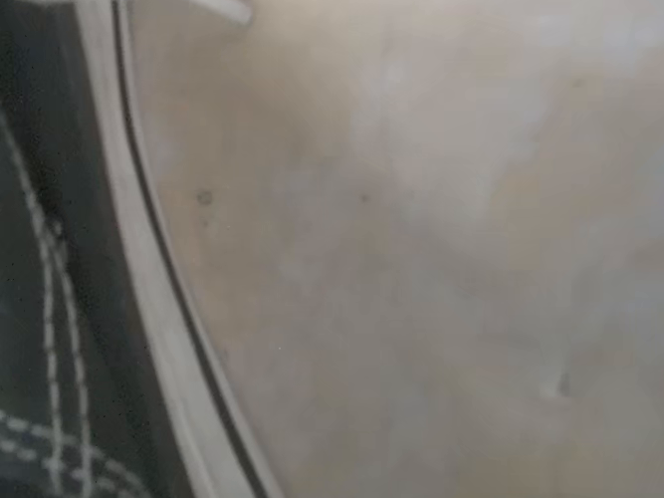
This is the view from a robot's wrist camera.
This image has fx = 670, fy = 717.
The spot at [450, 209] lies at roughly 0.108 meters from the camera.
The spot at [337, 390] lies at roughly 0.113 meters from the camera.
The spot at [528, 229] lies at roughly 0.106 meters from the camera.
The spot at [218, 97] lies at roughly 0.114 meters from the camera.
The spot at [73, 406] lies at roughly 0.085 meters from the camera.
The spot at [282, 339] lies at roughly 0.114 meters from the camera.
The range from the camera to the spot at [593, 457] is 0.107 meters.
